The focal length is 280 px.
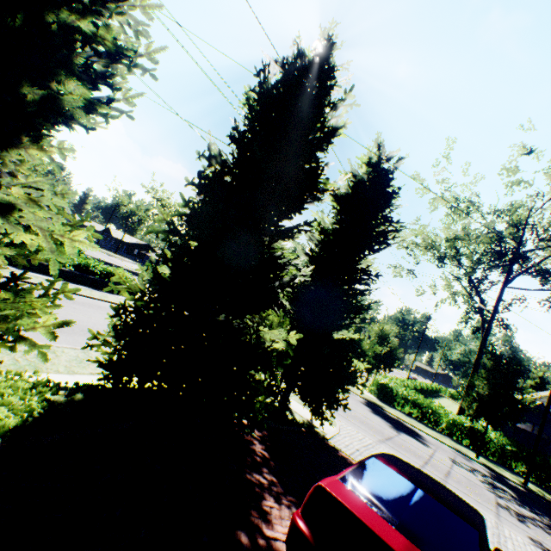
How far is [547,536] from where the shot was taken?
10.5 metres

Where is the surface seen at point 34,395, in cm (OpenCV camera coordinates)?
(-358, 178, 409)

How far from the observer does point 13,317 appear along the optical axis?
10.7 feet

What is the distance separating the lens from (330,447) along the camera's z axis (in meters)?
10.1

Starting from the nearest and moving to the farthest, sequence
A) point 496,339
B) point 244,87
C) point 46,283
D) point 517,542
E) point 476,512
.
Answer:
point 476,512 → point 244,87 → point 517,542 → point 46,283 → point 496,339

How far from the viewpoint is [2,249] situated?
3.43 m

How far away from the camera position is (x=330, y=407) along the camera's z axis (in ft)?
31.1

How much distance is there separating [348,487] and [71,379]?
7.68 m

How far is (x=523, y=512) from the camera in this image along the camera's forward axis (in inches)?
471

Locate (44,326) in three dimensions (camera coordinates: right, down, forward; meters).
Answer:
(-3.18, 0.71, 3.79)

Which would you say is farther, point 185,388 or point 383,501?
point 185,388

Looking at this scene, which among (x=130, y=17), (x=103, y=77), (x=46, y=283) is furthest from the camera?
(x=46, y=283)

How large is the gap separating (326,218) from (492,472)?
18.6 meters

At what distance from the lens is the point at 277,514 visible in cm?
425

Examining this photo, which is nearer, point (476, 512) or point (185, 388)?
point (476, 512)

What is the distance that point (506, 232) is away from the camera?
792 inches

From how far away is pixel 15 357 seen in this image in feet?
24.2

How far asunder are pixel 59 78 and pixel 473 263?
109 ft

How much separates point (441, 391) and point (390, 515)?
80.0 metres

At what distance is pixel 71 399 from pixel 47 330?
1.37m

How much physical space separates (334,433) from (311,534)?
9.87 m

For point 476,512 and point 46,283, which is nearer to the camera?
point 476,512

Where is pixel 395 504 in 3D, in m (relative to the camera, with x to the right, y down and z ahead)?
(1.36, 2.58, 3.11)
